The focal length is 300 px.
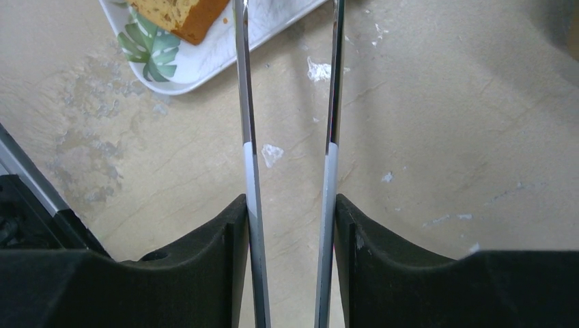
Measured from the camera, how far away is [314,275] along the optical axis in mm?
220

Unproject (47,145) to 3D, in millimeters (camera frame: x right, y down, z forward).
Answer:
(-241, -22, 283)

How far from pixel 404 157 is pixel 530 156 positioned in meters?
0.07

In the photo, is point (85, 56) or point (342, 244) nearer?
point (342, 244)

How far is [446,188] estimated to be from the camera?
7.56 inches

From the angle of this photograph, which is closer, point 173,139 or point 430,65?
point 430,65

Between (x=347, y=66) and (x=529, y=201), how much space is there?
5.66 inches

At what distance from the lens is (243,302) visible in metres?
0.24

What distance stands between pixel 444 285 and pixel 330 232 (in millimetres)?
97

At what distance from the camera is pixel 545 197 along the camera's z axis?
178 millimetres

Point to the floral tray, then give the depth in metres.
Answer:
(205, 62), 0.228 metres

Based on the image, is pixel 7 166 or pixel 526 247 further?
pixel 7 166

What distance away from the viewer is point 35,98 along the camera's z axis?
283 mm

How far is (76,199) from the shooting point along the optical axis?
278 millimetres

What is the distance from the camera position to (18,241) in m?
0.27

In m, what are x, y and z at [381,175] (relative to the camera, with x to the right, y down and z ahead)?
(0.059, 0.005, 0.203)

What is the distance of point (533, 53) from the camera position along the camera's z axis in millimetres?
174

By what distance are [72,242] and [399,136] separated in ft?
1.01
